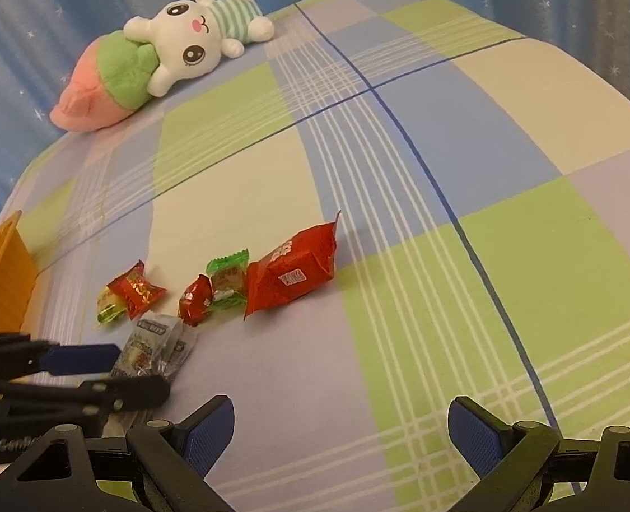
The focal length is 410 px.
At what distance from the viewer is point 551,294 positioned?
180 millimetres

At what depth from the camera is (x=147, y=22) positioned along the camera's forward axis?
485mm

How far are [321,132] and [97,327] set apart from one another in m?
0.240

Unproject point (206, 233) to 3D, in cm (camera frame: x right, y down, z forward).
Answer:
(-8.2, -1.8, 31.2)

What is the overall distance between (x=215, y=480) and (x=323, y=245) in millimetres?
135

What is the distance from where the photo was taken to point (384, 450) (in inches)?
6.64

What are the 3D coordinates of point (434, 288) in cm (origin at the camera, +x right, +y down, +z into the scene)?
(6.1, 1.6, 20.9)

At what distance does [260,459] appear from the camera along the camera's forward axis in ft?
0.615

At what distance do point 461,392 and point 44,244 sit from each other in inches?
19.29

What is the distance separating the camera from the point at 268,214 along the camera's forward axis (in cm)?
29.6

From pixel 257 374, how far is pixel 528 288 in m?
0.148

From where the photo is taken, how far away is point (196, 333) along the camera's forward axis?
0.831 feet

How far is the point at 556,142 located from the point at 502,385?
16.9cm

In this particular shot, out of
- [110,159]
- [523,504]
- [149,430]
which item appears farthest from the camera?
[110,159]

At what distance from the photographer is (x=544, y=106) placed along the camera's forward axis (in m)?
0.260

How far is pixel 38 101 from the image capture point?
69.8 cm

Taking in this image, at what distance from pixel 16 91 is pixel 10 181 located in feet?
0.842

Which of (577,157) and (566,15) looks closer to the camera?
(577,157)

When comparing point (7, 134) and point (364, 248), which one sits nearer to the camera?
point (364, 248)

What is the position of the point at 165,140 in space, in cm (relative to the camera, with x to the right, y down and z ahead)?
(-17.1, -13.4, 44.8)

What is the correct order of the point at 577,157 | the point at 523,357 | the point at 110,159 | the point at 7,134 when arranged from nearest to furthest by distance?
1. the point at 523,357
2. the point at 577,157
3. the point at 110,159
4. the point at 7,134

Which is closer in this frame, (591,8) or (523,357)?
(523,357)

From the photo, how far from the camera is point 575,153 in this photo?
8.84 inches
